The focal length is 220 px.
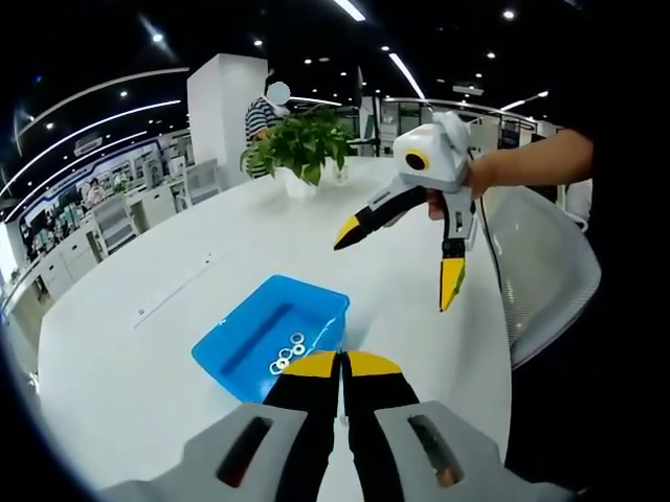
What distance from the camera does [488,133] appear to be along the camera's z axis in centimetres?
411.7

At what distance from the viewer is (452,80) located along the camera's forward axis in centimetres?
338.1

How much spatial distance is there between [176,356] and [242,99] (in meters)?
3.533

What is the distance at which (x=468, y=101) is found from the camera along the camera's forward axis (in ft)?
13.335

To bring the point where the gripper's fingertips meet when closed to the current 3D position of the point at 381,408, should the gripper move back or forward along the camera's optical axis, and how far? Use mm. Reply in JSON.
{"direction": "back", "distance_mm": 59}

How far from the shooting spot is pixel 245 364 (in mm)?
231

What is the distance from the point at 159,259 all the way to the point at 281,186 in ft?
2.197

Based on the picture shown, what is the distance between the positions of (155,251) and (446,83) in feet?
19.278

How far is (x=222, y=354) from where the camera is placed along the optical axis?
0.224m

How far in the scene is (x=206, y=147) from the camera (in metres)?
2.641

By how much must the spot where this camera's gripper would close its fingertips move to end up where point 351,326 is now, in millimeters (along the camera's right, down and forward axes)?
(12, 44, 171)

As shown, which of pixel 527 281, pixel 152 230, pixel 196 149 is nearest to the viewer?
pixel 527 281

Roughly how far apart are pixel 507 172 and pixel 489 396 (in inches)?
10.81

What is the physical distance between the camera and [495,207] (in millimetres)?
497

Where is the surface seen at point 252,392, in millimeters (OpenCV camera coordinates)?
(-97, 160, 198)

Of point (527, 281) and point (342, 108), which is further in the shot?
point (342, 108)

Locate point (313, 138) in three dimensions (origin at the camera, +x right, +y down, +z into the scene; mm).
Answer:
(-79, -345, 612)

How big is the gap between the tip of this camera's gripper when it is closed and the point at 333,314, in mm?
168

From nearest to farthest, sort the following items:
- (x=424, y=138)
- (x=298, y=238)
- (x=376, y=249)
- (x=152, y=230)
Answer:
(x=424, y=138), (x=376, y=249), (x=298, y=238), (x=152, y=230)

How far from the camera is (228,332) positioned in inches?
9.27

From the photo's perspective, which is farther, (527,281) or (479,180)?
(527,281)

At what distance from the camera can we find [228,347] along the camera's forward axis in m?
0.234

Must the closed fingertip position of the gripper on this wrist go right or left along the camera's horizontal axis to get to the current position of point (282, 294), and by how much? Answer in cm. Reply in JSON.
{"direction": "left", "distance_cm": 8.7}

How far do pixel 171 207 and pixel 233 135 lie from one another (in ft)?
4.621

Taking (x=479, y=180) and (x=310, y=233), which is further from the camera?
(x=310, y=233)

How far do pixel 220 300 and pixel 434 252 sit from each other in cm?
42.6

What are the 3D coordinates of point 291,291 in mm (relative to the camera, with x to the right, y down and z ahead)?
(-67, 57, 302)
